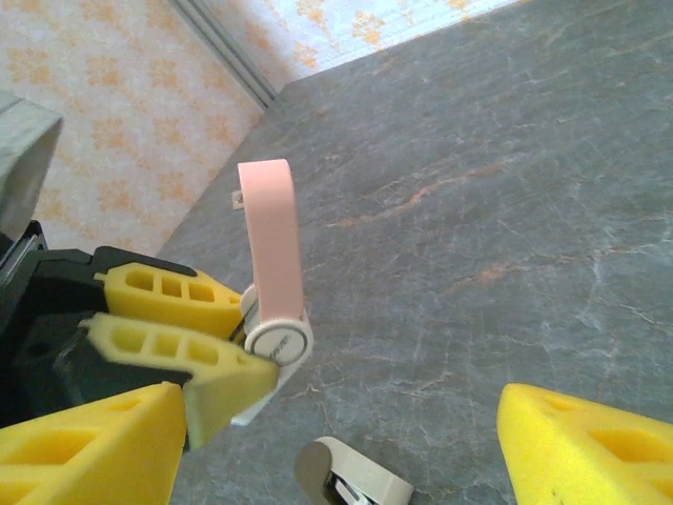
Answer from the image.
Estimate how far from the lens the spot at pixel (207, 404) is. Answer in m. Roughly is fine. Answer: About 0.14 metres.
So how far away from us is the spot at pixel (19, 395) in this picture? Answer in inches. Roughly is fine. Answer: 5 inches or so.
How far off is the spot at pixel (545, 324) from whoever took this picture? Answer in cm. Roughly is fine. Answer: The spot at pixel (545, 324) sits about 23 centimetres away.
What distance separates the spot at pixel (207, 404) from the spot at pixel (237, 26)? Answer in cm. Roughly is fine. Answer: Just about 74 centimetres.
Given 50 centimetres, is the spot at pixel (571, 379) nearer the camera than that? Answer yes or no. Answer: yes
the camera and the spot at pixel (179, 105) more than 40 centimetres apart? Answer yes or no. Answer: yes
